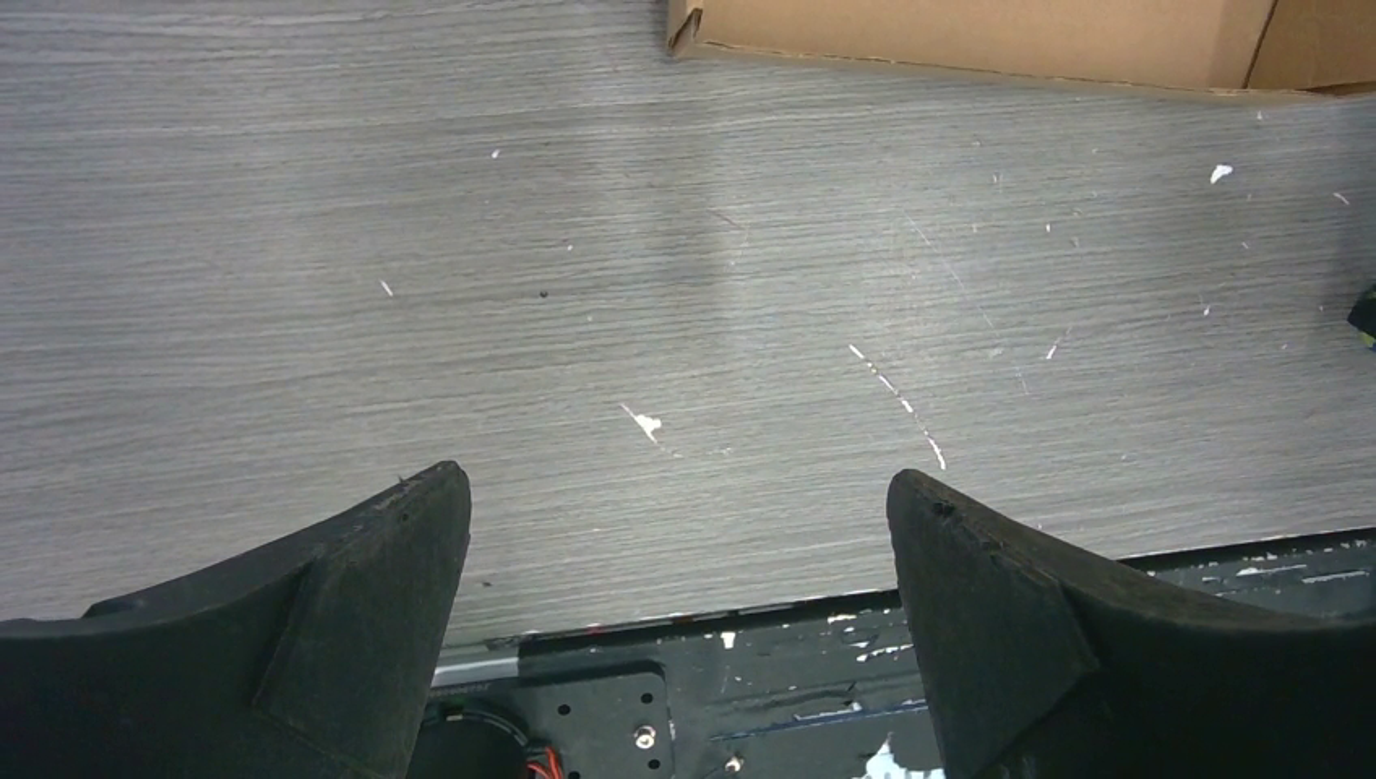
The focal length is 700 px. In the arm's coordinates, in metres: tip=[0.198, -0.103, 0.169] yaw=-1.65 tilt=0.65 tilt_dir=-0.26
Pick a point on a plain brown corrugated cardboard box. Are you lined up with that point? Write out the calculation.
Plain brown corrugated cardboard box: at (1263, 49)
Spot straight below the gripper: (630, 350)
Gap right in the image ≈ 0.270 m
Gap up in the image ≈ 0.127 m
Image right, in the arm's axes = (cos(yaw), sin(yaw)) = (cos(-1.65), sin(-1.65)) = (-0.079, -0.997)
Image up, in the arm's axes = (-sin(yaw), cos(yaw)) = (0.997, -0.079)
Move = gap right × image right + gap up × image up = 0.270 × (-0.079, -0.997) + 0.127 × (0.997, -0.079) = (0.105, -0.279) m
Goal = tip + move = (0.198, -0.103) + (0.105, -0.279) = (0.303, -0.382) m
Length of the move = √(0.105² + (-0.279)²) = 0.298 m
Lined up (within 0.02 m)? 0.298 ≥ 0.02, so no
